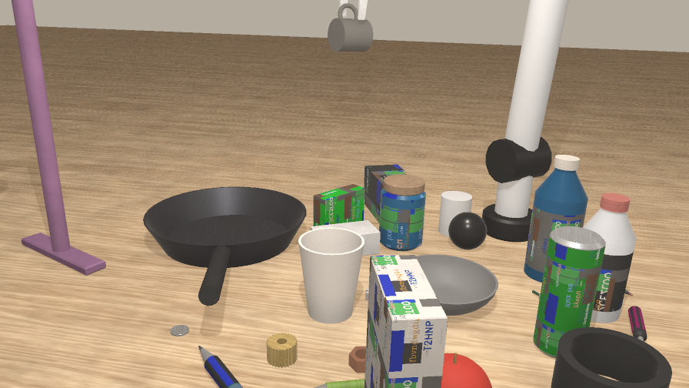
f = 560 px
[INFO] estimated depth of the spot at column 424, row 380 (millimeters): 372
[INFO] the cup at column 331, row 272 camera distance (millimeters): 611
[INFO] the ball at column 467, row 230 or the gear at column 281, row 349 in front: gear
[INFO] depth of the spot at column 569, row 198 (millimeters): 707
[INFO] the spot at column 322, row 112 depth (millimeters): 1806
